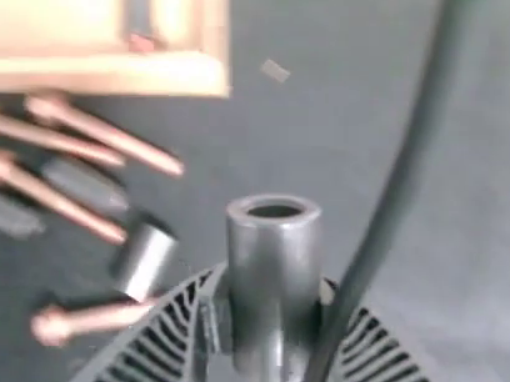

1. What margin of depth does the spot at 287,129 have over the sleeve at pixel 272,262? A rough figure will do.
18cm
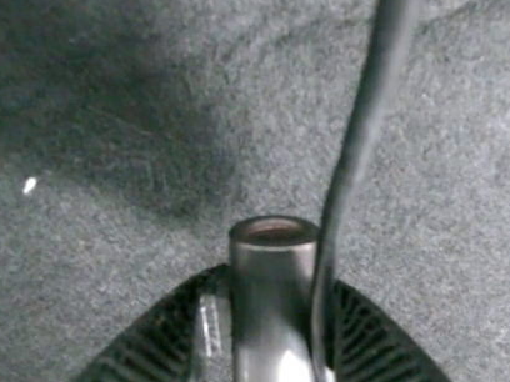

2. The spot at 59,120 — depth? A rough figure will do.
14cm
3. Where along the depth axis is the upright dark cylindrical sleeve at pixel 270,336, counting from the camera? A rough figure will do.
11cm
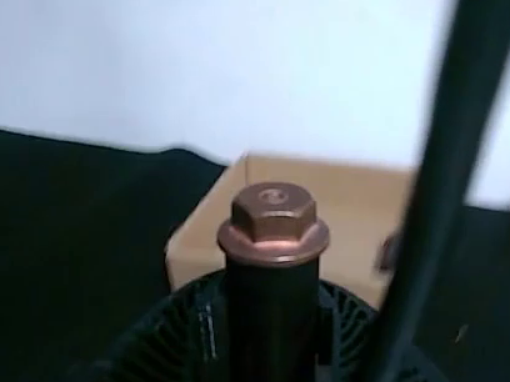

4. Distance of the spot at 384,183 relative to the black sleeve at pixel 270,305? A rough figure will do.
33cm
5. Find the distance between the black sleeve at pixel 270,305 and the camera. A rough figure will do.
11cm
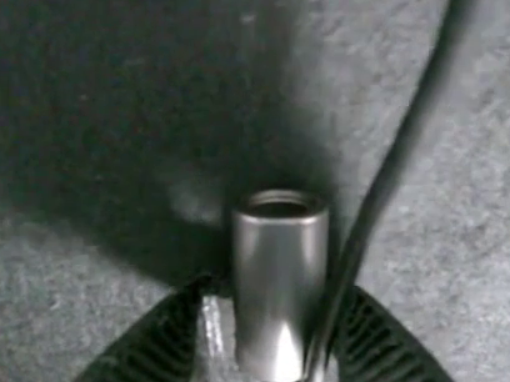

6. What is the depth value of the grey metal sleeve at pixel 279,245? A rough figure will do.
10cm
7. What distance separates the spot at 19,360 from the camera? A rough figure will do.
14cm
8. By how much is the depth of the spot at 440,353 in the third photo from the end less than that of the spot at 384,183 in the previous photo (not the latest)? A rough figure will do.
24cm
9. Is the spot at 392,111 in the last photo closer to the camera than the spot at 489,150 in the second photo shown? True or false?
true
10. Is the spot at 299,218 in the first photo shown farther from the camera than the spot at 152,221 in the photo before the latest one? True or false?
false
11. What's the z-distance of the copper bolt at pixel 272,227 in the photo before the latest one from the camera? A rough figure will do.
11cm
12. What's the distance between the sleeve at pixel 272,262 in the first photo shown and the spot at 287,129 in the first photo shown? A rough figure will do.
19cm
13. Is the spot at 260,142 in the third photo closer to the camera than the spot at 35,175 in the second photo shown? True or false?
false
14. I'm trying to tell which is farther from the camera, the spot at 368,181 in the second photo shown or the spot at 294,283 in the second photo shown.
the spot at 368,181 in the second photo shown
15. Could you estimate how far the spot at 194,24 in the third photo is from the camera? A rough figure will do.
48cm
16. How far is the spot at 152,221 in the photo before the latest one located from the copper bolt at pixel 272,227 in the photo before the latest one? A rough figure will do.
35cm
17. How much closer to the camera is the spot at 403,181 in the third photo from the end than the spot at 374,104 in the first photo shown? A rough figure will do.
14cm
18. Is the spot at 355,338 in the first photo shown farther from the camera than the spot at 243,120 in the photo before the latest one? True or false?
false
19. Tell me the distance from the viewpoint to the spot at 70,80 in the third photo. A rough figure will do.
56cm
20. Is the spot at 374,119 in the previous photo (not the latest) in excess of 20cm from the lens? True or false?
true
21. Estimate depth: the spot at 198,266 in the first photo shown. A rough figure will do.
29cm
